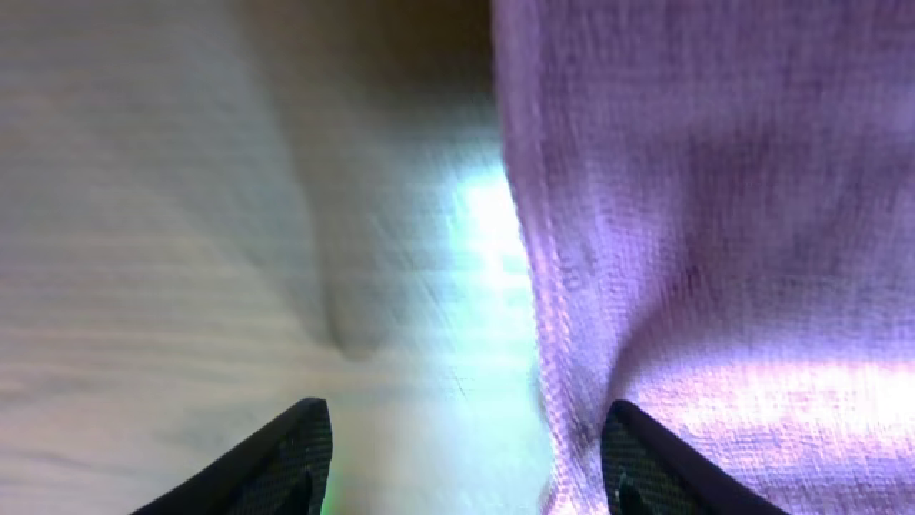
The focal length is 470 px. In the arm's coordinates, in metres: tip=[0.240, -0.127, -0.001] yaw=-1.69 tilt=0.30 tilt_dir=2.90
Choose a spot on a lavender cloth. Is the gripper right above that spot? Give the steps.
Lavender cloth: pixel (709, 115)
Where the gripper would land: (460, 367)
Gap right in the image ≈ 0.033 m
Gap up in the image ≈ 0.062 m
Image right, in the arm's axes = (cos(yaw), sin(yaw)) = (cos(-1.69), sin(-1.69)) = (-0.119, -0.993)
Image up, in the arm's axes = (-sin(yaw), cos(yaw)) = (0.993, -0.119)
Move = gap right × image right + gap up × image up = 0.033 × (-0.119, -0.993) + 0.062 × (0.993, -0.119) = (0.058, -0.040) m
Target = tip + move = (0.240, -0.127) + (0.058, -0.040) = (0.298, -0.167) m
Distance to move = √(0.058² + (-0.040)²) = 0.070 m
Lined up (within 0.02 m)? 0.070 ≥ 0.02, so no
